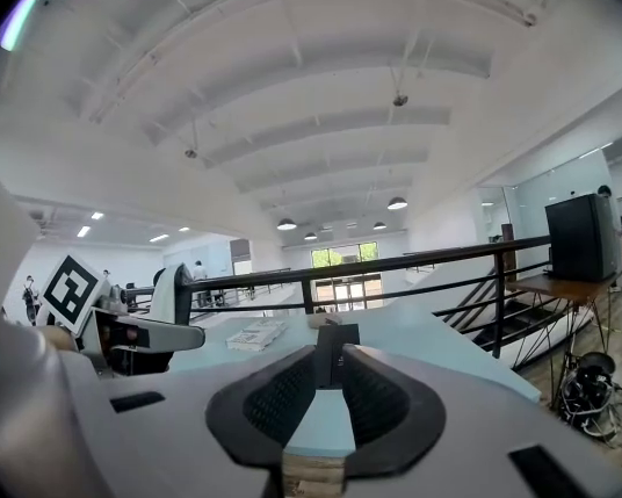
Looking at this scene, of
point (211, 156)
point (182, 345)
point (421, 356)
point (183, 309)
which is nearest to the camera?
point (182, 345)

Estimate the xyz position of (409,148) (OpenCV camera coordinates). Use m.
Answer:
(2.483, -2.670, 3.825)

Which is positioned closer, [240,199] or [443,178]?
[443,178]

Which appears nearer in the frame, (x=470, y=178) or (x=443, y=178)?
(x=470, y=178)

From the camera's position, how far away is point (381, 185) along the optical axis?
17.956 feet

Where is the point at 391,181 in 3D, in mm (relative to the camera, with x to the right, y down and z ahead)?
(2628, -2265, 5274)

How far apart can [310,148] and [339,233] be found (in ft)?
13.648

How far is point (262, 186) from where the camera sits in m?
5.150

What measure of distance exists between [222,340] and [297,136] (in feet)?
12.868

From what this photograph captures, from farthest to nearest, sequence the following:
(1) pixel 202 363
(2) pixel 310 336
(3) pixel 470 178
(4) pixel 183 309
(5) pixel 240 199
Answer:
1. (5) pixel 240 199
2. (3) pixel 470 178
3. (4) pixel 183 309
4. (2) pixel 310 336
5. (1) pixel 202 363

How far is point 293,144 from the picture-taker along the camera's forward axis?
12.274 feet

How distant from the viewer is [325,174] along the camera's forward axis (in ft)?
15.728

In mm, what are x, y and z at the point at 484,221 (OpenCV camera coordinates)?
(3834, -688, 2844)

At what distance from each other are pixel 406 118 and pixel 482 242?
315.4 cm

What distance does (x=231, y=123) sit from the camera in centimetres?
282.0

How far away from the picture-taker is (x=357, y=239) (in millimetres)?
7374

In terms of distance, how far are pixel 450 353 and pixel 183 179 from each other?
506.0 centimetres

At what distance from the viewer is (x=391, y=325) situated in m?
0.651

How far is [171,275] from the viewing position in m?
1.081

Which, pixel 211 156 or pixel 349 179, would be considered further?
pixel 349 179

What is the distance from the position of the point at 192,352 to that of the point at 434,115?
4975 mm

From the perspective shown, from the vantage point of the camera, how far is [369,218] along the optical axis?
23.760 feet

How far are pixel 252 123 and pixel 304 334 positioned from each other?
377.8 cm
